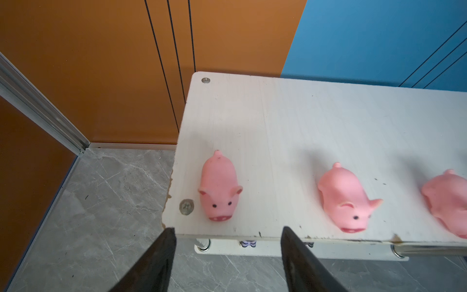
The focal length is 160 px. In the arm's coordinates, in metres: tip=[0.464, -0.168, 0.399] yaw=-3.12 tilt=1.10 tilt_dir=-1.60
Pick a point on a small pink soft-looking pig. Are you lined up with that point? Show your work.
Small pink soft-looking pig: at (347, 206)
Going straight down, the gripper lands at: (211, 264)
Error right in the picture ~ 0.090 m
Error up in the picture ~ 0.020 m
Picture right, in the arm's axes = (cos(yaw), sin(yaw)) = (cos(-3.12), sin(-3.12)) = (-1.000, -0.022)
Picture up, in the arm's axes = (-sin(yaw), cos(yaw)) = (0.022, -1.000)
Move = error right * picture right + error up * picture up = 0.090 * (-1.000, -0.022) + 0.020 * (0.022, -1.000) = (-0.090, -0.022) m
Goal = tip + move = (0.464, -0.168) + (-0.090, -0.022) = (0.374, -0.190) m
Length of the move = sqrt((-0.090)**2 + (-0.022)**2) = 0.093 m
Lined up (within 0.02 m)? 0.093 >= 0.02, so no
